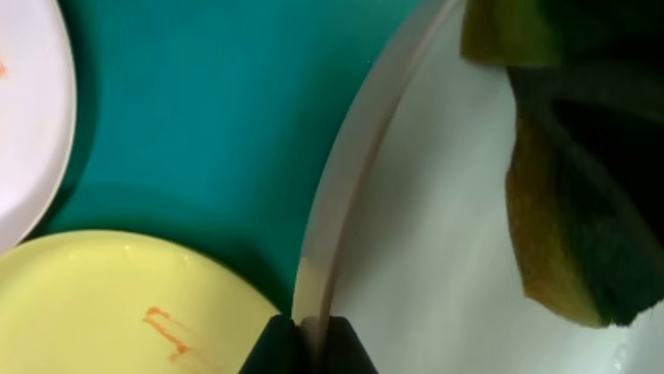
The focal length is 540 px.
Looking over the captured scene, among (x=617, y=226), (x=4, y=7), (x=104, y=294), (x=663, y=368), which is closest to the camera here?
(x=617, y=226)

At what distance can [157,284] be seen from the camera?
232mm

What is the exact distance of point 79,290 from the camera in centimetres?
23.5

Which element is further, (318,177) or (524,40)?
(318,177)

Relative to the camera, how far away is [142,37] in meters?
0.213

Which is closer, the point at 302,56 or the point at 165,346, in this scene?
the point at 302,56

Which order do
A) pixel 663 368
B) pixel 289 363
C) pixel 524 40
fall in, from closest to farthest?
1. pixel 289 363
2. pixel 524 40
3. pixel 663 368

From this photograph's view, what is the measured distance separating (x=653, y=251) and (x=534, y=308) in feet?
0.146

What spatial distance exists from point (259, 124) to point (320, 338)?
0.470 feet

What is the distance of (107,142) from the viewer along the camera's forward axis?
0.224m

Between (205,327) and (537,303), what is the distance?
0.145 metres

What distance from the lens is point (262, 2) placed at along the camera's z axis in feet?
0.678

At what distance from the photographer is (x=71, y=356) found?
24.4 centimetres

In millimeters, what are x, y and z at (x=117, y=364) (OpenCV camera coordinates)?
(-98, 81, 243)

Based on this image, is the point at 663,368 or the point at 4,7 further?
the point at 4,7

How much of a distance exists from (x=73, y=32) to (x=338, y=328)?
0.188 m

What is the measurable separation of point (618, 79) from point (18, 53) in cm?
21.2

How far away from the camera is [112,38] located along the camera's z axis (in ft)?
0.702

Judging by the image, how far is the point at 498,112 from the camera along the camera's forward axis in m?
0.123

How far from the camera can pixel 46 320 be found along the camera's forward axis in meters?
0.240

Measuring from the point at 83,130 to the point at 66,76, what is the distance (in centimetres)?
3.0

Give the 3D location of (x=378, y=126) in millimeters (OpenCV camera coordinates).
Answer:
(8, -11, 98)

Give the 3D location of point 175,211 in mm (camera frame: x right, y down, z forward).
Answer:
(-67, 10, 228)
